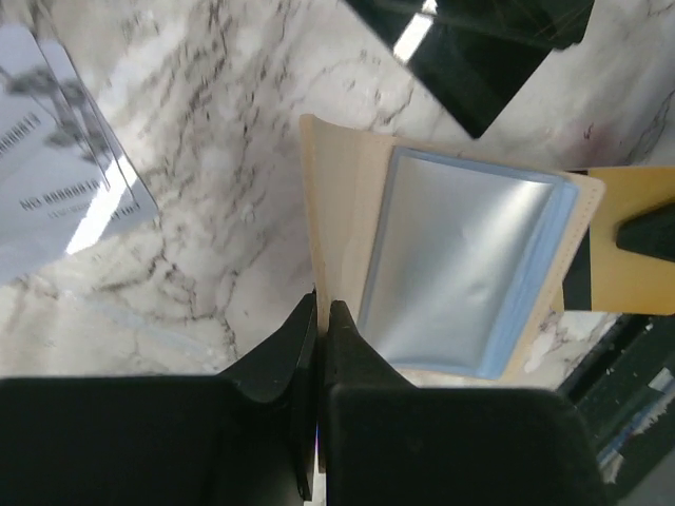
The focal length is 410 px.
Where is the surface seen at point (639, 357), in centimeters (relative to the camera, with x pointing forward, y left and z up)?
(26.6, -19.5, -6.5)

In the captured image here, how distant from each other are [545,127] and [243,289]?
5.84 inches

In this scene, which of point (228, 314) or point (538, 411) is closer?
point (538, 411)

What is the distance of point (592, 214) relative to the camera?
16.2 centimetres

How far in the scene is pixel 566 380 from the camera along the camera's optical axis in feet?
0.828

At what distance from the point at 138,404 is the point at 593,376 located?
298 mm

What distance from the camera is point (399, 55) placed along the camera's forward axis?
5.93 inches

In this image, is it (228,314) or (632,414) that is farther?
(632,414)

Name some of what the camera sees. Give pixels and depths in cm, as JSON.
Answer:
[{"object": "black card", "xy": [475, 52], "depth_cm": 15.7}, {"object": "pale silver card", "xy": [52, 158], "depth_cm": 13.3}, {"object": "gold-orange card", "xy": [633, 274], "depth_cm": 18.7}]

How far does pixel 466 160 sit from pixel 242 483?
14.0 cm

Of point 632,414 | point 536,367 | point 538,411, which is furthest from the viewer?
point 632,414

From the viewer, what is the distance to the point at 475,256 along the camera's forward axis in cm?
16.8

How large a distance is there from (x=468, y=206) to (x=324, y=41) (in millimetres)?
81

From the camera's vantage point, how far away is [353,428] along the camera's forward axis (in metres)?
0.031

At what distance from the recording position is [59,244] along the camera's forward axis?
14.4cm

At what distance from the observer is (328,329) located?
0.364 feet

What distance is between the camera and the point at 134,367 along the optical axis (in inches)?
6.70

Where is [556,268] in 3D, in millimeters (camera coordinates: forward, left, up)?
(169, -89, -4)
